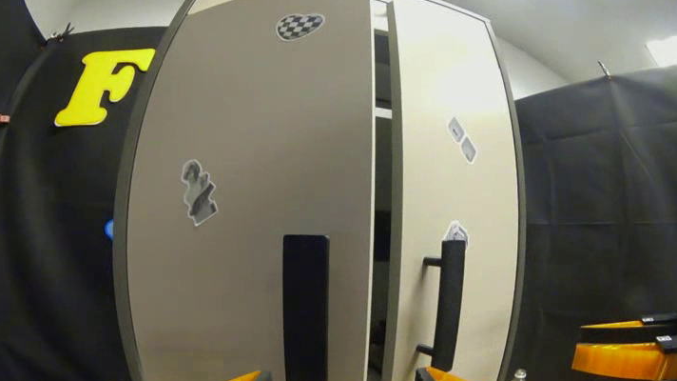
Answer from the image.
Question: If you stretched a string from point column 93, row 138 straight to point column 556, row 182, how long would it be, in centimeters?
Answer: 167.1 cm.

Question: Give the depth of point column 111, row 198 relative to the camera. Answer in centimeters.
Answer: 67.4 cm.

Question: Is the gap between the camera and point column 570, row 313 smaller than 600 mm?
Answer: Nope.

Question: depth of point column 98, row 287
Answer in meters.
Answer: 0.610 m.

